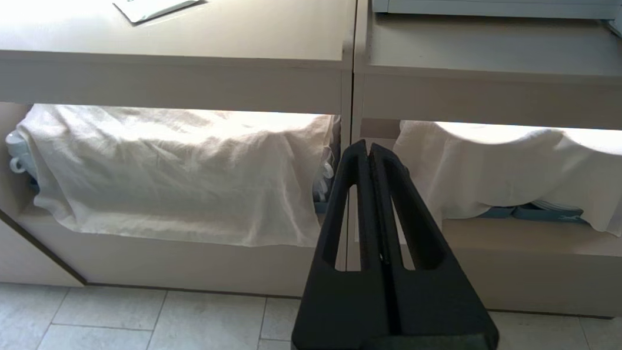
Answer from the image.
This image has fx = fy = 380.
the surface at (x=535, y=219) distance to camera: 90.2 centimetres
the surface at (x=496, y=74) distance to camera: 49.5 centimetres
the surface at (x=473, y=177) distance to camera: 81.3 centimetres
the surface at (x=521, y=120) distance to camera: 55.7 centimetres
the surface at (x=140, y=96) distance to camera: 60.3 centimetres
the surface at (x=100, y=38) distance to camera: 57.4 centimetres
